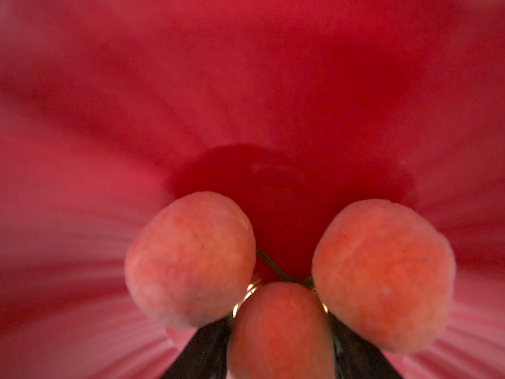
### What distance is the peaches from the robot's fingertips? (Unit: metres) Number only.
0.054

